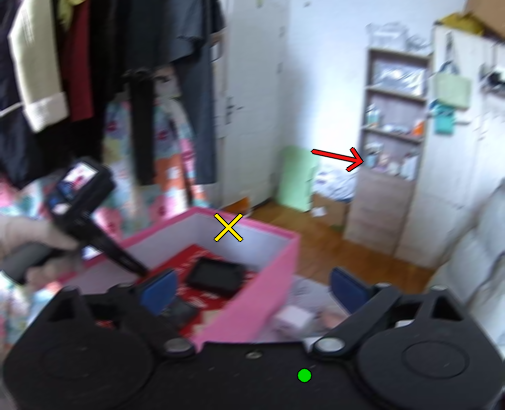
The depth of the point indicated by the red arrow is 73.0 inches.
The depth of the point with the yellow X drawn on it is 17.0 inches.
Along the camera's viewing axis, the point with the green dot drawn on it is 1.8 inches out.
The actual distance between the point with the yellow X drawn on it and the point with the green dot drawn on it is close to 15.3 inches.
